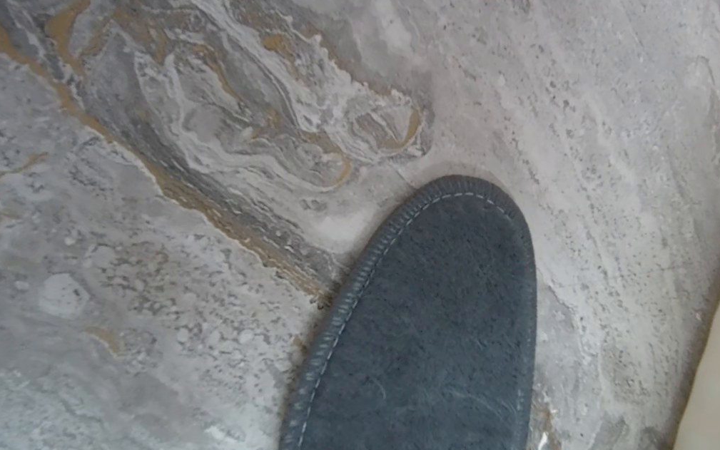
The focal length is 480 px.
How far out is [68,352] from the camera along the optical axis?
137mm

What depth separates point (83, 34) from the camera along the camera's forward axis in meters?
0.135

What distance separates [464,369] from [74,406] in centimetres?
10.9

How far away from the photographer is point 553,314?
168mm

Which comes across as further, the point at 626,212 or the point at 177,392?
the point at 626,212

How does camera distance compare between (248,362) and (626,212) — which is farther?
(626,212)

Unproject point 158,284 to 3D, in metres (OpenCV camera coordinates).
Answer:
(-0.052, 0.015, 0.141)

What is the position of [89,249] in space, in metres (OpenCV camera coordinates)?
(-0.067, 0.006, 0.137)

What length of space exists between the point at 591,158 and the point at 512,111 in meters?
0.037

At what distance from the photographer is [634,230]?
0.572 ft

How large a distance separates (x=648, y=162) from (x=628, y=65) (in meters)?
0.036

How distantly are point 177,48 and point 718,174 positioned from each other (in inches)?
8.08

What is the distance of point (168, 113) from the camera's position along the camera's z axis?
14.0cm

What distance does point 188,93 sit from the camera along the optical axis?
14.1cm

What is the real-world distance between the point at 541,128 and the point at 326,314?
0.095m

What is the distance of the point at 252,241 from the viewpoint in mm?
145

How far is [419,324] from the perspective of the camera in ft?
0.497

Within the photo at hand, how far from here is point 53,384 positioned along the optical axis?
13.7 centimetres

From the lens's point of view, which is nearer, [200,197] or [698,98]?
[200,197]

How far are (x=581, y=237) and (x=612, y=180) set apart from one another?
2.4cm

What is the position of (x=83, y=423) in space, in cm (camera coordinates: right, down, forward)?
(-7.0, 4.9, 13.8)
